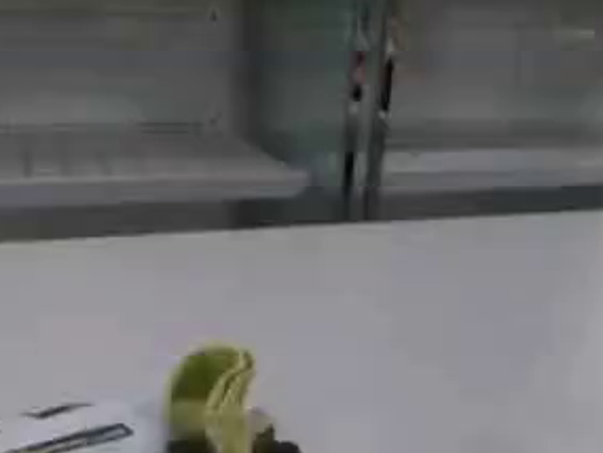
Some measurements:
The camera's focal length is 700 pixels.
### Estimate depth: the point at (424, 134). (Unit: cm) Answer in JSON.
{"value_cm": 147}

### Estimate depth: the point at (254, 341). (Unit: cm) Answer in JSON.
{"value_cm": 40}

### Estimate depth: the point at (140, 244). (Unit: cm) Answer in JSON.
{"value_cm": 54}

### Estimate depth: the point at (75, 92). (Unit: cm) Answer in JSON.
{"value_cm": 129}

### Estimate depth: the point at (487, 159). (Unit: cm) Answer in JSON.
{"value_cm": 130}

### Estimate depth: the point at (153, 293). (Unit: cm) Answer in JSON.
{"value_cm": 45}

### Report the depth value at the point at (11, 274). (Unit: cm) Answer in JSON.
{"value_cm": 46}

